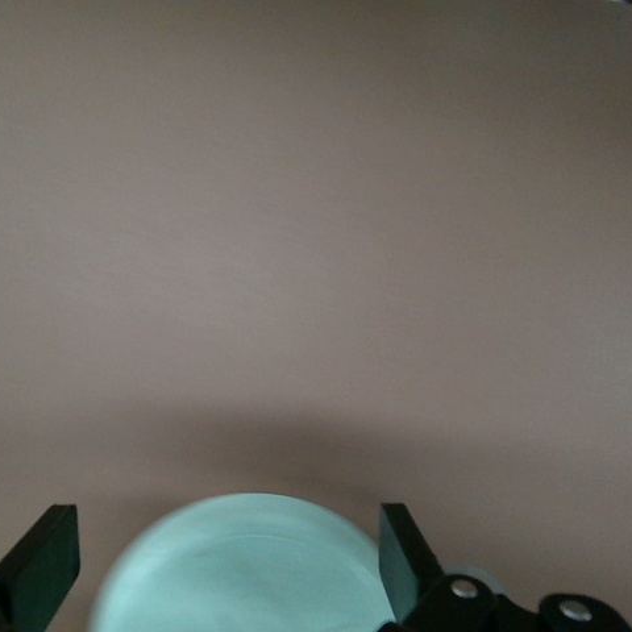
I need to know whether the green plate at (242, 573) is less than 27 centimeters from the hand's fingertips.
Answer:
yes
